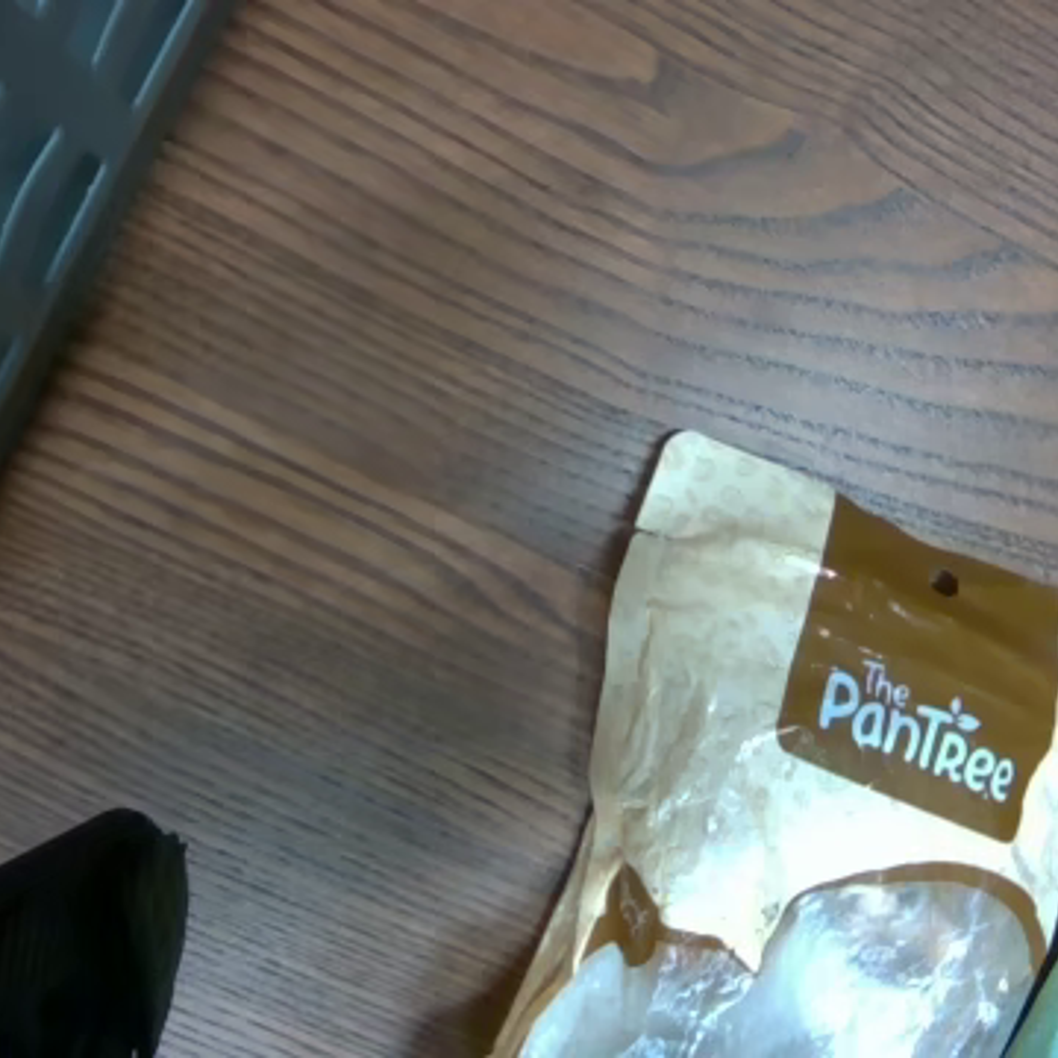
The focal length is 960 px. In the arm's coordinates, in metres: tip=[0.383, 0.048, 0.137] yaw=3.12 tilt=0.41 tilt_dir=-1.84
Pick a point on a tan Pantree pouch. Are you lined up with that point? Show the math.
Tan Pantree pouch: pixel (889, 721)
Spot straight below the gripper: (559, 633)
Gap right in the image: about 0.072 m
Gap up in the image: about -0.015 m
Image right, in the arm's axes = (cos(yaw), sin(yaw)) = (cos(3.12), sin(3.12)) = (-1.000, 0.022)
Image up, in the arm's axes = (-sin(yaw), cos(yaw)) = (-0.022, -1.000)
Move = gap right * image right + gap up * image up = 0.072 * (-1.000, 0.022) + (-0.015) * (-0.022, -1.000) = (-0.072, 0.017) m
Goal = tip + move = (0.383, 0.048) + (-0.072, 0.017) = (0.311, 0.065) m
Length of the move = sqrt((-0.072)^2 + 0.017^2) = 0.074 m
Lined up (within 0.02 m)? 0.074 >= 0.02, so no
